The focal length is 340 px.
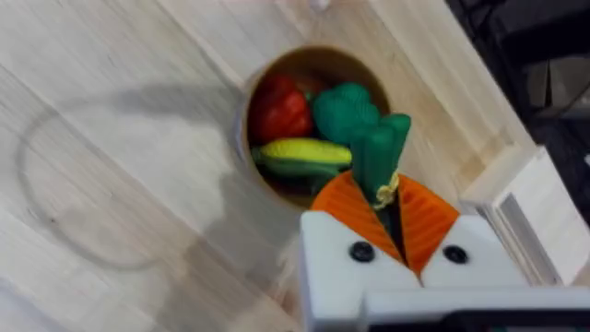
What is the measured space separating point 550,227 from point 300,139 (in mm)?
374

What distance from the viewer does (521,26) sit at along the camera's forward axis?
1488 mm

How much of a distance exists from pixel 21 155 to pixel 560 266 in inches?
25.04

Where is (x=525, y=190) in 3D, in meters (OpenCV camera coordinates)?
(0.293, 0.027, 0.423)

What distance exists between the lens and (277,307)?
387 millimetres

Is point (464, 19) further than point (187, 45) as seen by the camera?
Yes

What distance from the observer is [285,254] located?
0.385 m

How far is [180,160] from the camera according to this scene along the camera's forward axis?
0.342 metres

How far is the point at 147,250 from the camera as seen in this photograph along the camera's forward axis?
0.338 m

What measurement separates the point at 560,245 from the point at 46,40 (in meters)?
0.635

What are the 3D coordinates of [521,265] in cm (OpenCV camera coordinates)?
(32.3, 13.5, 47.4)

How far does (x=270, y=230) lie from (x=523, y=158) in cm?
34.0

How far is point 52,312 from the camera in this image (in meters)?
0.316

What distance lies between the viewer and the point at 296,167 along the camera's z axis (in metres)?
0.302

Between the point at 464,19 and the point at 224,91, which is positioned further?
the point at 464,19

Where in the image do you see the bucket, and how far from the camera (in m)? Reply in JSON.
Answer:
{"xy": [241, 129], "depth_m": 0.262}

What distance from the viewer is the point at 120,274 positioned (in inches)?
13.07

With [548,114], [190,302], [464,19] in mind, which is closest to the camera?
[190,302]

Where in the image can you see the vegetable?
(374,151)
